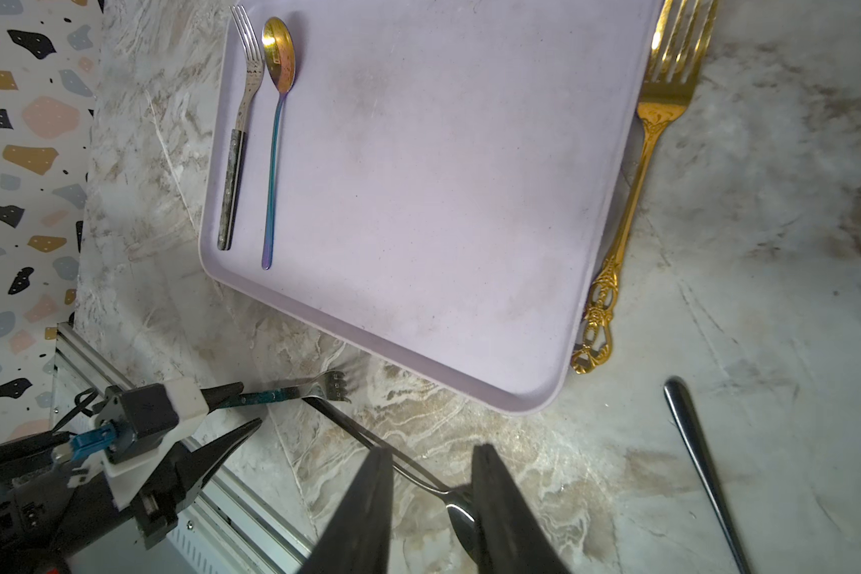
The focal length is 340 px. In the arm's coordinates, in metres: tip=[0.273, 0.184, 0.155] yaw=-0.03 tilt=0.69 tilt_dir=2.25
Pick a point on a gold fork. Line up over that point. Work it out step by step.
Gold fork: at (637, 179)
Spot straight below the gripper: (536, 364)
Gap right in the picture ~ 0.057 m
Gap up in the picture ~ 0.103 m
Picture right, in the arm's axes = (cos(yaw), sin(yaw)) = (cos(-0.03), sin(-0.03)) = (1.000, -0.030)
Picture up, in the arm's axes = (-sin(yaw), cos(yaw)) = (0.030, 1.000)
Move = gap right * picture right + gap up * picture up = 0.057 * (1.000, -0.030) + 0.103 * (0.030, 1.000) = (0.060, 0.101) m
New position = tip + move = (0.273, 0.184) + (0.060, 0.101) = (0.333, 0.285) m
Length of the move = sqrt(0.060**2 + 0.101**2) = 0.117 m
Lined up before moving (within 0.02 m)? 0.117 >= 0.02, so no
